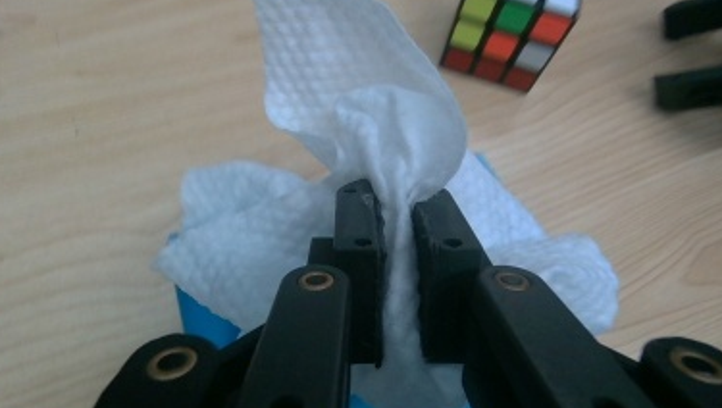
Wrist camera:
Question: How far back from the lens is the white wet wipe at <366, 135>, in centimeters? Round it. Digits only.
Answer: 11

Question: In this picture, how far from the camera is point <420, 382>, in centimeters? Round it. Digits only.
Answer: 9

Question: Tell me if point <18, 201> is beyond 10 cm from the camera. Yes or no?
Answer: yes

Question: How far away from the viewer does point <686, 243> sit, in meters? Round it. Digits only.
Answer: 0.22

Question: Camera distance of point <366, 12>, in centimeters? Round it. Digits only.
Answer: 11

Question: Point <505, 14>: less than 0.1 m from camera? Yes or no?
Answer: no

